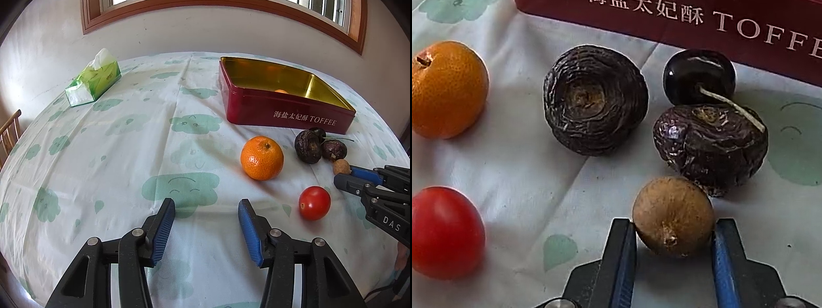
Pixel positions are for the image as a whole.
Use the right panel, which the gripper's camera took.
How far away from the viewer does the red tomato at (440,232) sit?

The red tomato at (440,232) sits 10.6 cm from the camera.

Could a parallel gripper set to 6 cm close around the small brown round fruit at (673,226)? Return a boolean.

true

Who's farther from the camera here, the small brown round fruit at (673,226) or the red toffee tin at (741,25)?

Between the small brown round fruit at (673,226) and the red toffee tin at (741,25), the greater distance from the camera belongs to the red toffee tin.

Compute the norm of the vector from the small brown round fruit at (673,226) to the red toffee tin at (741,25).

The segment joining the small brown round fruit at (673,226) and the red toffee tin at (741,25) has a length of 9.0 cm.

